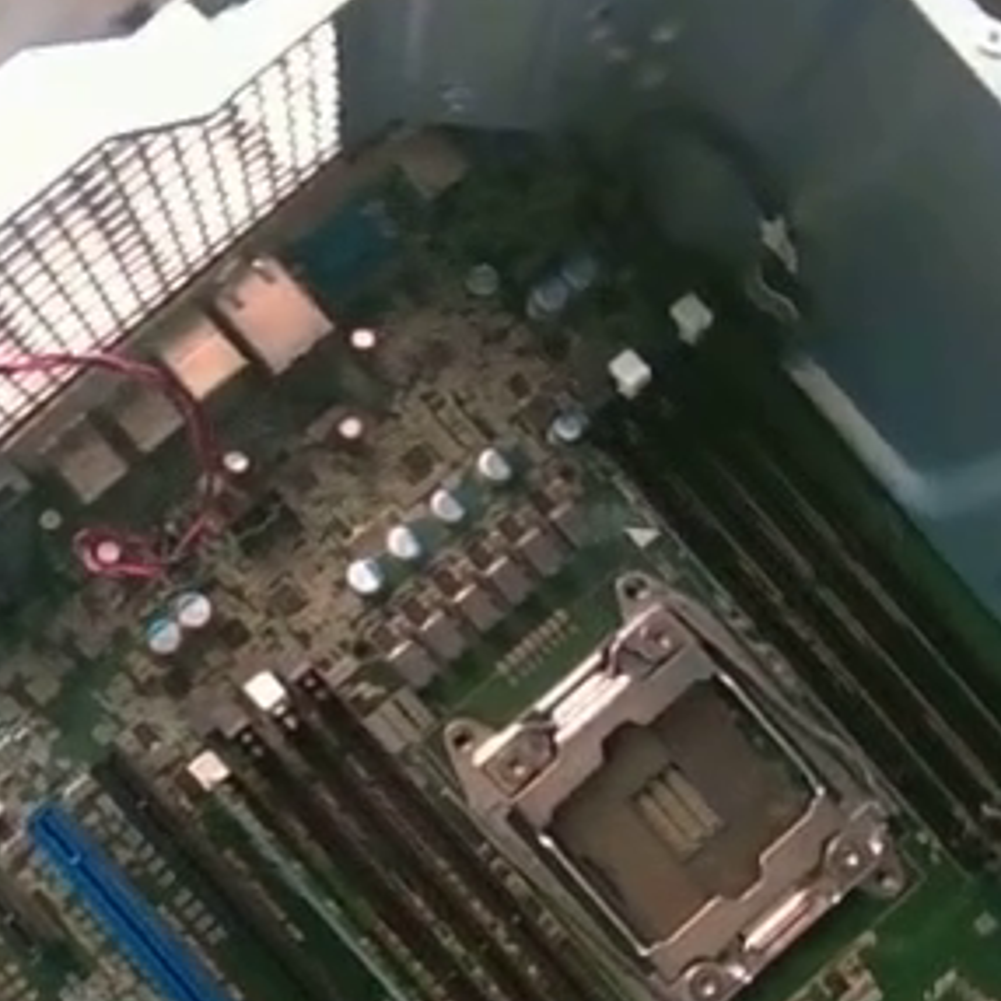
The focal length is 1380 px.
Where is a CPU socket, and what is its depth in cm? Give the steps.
Pixel: (673, 792)
Endpoints: (568, 678), (799, 932)
Apparent span = √((799 - 568)² + (932 - 678)²) = 343 px
Real span ≈ 8.4 cm
Distance from the camera = focal length · real span / apparent span = 1380 · 8.4 / 343 = 33.8 cm
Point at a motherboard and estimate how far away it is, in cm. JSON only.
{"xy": [477, 757], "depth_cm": 33.8}
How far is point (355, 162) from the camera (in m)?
0.31
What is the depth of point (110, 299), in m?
0.28
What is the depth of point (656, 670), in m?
0.34
